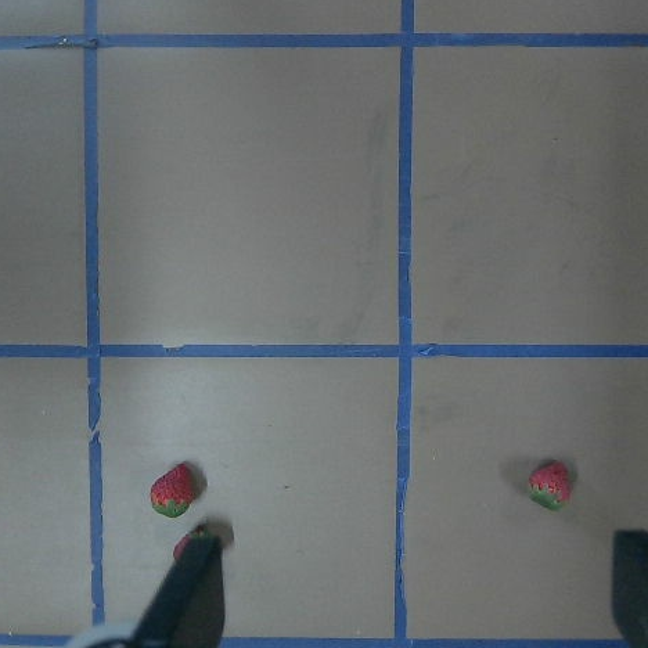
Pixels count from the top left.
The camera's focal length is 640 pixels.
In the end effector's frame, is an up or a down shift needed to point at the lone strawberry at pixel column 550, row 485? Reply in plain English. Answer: To aim directly at the lone strawberry at pixel column 550, row 485, the end effector must shift, in its own frame, down.
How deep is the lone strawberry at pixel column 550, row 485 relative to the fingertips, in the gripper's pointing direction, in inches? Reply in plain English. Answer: The axial distance from the jaws to the lone strawberry at pixel column 550, row 485 is 12.1 inches.
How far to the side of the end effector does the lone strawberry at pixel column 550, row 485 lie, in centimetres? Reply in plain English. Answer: Relative to the jaws, the side-to-side position of the lone strawberry at pixel column 550, row 485 is 12.2 centimetres right.
